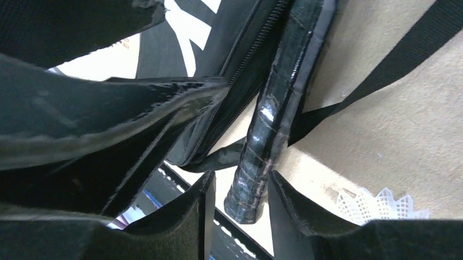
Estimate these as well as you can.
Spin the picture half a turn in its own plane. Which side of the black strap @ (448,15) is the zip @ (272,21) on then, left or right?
right

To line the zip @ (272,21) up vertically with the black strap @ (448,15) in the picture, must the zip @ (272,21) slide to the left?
no

